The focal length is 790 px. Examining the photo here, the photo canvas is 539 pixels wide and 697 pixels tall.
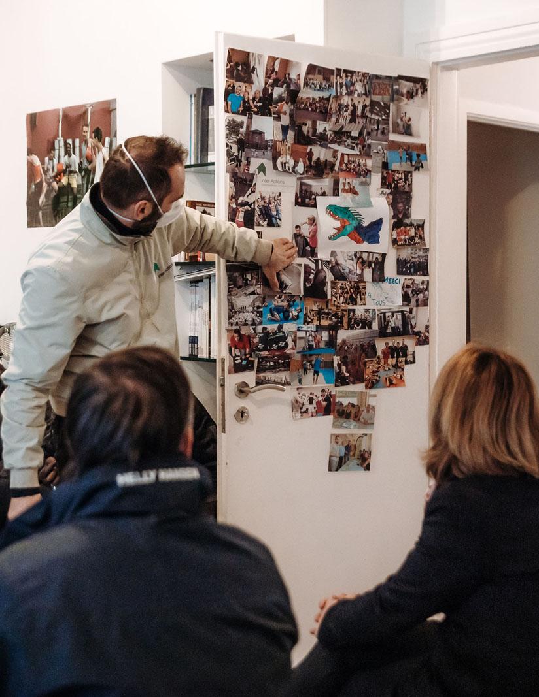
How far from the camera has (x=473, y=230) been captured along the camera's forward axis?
4.41 metres

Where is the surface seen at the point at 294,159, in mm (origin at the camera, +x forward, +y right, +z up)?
(2533, 79, 605)

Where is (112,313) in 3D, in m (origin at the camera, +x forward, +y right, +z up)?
(2.12, -0.42, 0.09)

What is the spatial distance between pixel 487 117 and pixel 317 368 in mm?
1477

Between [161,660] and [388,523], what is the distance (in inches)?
75.9

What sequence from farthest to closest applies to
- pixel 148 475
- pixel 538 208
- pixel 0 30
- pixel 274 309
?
pixel 538 208 > pixel 0 30 > pixel 274 309 > pixel 148 475

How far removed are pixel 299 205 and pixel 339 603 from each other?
1.34 meters

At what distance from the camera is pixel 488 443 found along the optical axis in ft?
5.00

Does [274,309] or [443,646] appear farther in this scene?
[274,309]

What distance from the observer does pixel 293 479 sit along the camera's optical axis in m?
2.60

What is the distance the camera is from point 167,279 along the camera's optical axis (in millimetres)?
2367

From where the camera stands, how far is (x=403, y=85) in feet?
8.86

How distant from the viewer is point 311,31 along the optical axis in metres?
2.69

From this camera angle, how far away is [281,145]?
2.50 metres

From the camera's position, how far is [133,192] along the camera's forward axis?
2.06m

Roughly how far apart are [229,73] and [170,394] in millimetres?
1560

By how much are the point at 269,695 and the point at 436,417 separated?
0.75 meters

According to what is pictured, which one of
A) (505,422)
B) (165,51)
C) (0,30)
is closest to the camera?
(505,422)

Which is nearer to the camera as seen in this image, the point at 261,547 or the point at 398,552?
the point at 261,547

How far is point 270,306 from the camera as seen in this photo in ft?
8.32

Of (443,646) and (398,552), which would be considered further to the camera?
(398,552)

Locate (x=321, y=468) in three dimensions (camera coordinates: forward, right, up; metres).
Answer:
(2.64, 0.17, -0.40)

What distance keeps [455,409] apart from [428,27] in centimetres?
178
